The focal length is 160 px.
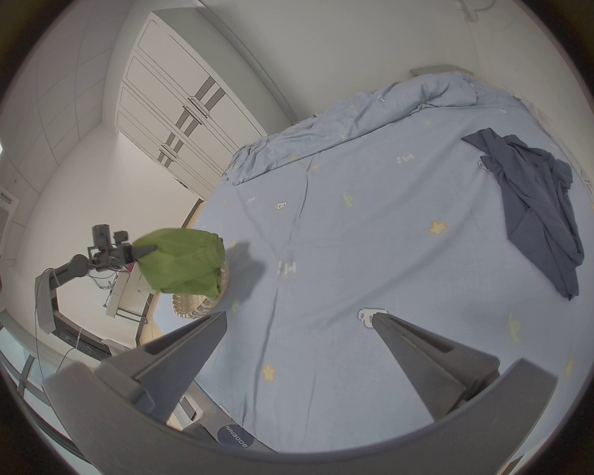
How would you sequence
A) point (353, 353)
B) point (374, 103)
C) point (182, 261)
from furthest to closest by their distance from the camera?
point (374, 103)
point (182, 261)
point (353, 353)

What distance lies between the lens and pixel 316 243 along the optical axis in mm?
380

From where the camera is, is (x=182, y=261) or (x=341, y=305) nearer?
(x=341, y=305)

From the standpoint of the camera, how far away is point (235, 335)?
14.21 inches

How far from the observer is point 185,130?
116.0cm

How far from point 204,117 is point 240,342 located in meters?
1.59

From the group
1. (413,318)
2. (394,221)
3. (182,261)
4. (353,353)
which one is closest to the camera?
(413,318)

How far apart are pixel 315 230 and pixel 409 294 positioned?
0.827ft

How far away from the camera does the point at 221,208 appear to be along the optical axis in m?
0.87

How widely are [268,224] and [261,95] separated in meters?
1.32

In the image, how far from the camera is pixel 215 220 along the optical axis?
2.697 ft

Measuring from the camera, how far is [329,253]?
34.6 centimetres

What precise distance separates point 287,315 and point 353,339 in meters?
0.14

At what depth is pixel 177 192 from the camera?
2785mm

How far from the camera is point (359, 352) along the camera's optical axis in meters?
0.21

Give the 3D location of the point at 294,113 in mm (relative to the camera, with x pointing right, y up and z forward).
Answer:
(-18, 1248, 1356)

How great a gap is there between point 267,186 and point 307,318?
576 millimetres

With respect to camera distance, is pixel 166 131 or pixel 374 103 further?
pixel 166 131

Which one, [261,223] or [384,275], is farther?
[261,223]

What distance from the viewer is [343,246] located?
0.34 metres

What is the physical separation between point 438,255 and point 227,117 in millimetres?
1511

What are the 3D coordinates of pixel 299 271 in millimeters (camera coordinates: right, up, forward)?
(6, -76, 365)

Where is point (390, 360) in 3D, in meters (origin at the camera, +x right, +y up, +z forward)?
(0.142, -0.186, 0.184)
